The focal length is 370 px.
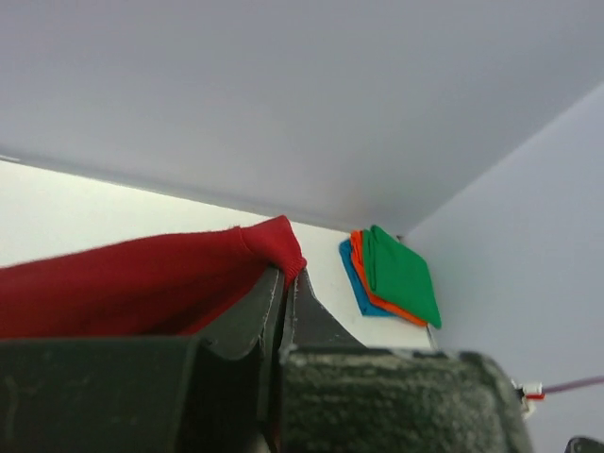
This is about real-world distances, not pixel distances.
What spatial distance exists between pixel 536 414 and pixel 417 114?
2.217ft

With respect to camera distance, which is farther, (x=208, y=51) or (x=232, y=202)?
(x=232, y=202)

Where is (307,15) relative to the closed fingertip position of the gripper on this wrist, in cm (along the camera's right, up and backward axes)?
(1.5, 32.7, -38.1)

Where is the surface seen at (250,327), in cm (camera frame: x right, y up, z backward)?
(-1.1, -2.2, -8.3)

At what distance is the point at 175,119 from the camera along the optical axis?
2.126 feet

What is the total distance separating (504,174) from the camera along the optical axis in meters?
0.909

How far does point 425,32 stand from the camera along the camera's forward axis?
0.583 meters

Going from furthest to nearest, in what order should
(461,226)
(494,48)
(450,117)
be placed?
(461,226) > (450,117) > (494,48)

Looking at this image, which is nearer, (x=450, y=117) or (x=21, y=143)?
(x=21, y=143)

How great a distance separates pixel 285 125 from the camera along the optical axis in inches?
27.55

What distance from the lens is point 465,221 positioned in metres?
0.985

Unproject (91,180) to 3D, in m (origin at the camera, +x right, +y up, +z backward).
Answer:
(-0.405, 0.097, -0.714)

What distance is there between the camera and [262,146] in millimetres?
739

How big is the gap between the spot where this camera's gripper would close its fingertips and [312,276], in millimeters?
722

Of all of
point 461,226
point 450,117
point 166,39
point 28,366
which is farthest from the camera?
point 461,226

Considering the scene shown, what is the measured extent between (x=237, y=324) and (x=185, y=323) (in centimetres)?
9.8

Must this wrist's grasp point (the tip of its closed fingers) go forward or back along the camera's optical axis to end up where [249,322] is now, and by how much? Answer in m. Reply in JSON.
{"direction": "back", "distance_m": 0.063}

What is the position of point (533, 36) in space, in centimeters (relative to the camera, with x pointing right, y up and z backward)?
(39.7, 33.0, -62.3)

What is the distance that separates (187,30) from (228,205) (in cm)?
41.1

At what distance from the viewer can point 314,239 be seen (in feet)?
3.089

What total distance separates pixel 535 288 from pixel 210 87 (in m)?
0.787

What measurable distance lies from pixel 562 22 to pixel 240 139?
58.6cm

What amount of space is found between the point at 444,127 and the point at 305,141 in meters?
0.297

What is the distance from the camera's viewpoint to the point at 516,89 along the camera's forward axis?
0.719 m

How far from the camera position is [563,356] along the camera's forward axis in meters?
0.748

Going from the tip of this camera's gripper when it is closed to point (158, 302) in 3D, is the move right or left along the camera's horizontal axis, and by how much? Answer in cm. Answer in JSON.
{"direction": "left", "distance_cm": 6.0}

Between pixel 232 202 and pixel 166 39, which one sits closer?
pixel 166 39
